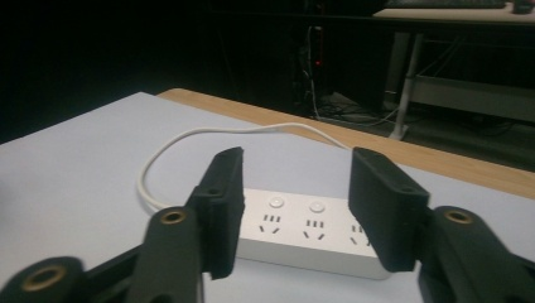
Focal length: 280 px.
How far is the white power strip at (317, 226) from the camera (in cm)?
27.6
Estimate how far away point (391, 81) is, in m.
1.886
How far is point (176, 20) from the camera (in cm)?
133.6
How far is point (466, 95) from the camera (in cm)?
140.7
